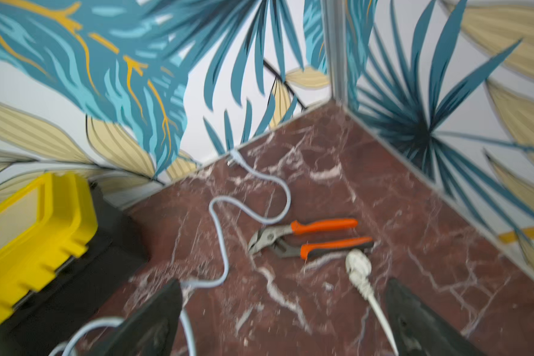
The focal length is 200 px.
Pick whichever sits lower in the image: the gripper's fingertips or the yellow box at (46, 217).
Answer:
the gripper's fingertips
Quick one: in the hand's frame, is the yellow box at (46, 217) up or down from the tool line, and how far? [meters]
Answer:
0.084 meters down
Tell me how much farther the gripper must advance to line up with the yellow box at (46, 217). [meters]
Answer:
around 0.153 meters
